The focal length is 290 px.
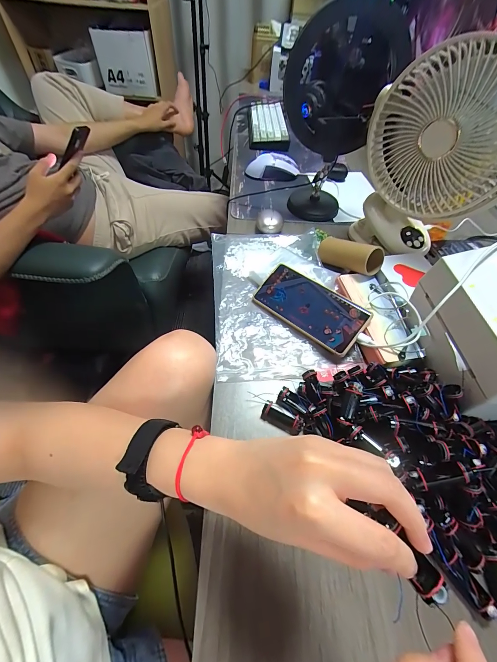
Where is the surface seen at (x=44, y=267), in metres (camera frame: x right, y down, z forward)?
(-0.478, -0.149, 0.673)

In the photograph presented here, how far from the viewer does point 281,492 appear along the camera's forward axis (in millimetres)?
169

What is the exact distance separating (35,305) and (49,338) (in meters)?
0.139

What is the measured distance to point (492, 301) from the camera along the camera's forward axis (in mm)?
295

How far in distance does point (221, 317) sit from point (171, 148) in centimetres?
115.3

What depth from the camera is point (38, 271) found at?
26.45 inches

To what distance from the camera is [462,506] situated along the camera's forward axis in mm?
277

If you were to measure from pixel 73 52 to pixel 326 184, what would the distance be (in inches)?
61.83

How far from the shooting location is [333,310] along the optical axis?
40.1 centimetres

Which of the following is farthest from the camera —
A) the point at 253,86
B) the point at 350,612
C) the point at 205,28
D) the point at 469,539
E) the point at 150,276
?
the point at 205,28

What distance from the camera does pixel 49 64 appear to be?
1.383 m

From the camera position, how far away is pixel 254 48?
3.747 ft

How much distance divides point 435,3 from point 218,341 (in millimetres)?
887

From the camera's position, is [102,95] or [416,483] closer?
[416,483]

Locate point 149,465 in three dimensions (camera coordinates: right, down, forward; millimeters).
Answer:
(-77, 105, 225)

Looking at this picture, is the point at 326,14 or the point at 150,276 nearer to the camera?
the point at 326,14

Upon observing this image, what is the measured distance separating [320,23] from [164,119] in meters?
0.983

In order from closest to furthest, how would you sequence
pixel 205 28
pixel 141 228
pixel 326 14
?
pixel 326 14, pixel 141 228, pixel 205 28

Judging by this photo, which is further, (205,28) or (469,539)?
(205,28)

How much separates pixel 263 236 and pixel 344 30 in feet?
3.425

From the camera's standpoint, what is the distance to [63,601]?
11.40 inches

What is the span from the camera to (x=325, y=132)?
19.45 inches

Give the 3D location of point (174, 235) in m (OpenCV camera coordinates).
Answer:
(-0.268, -0.346, 1.045)
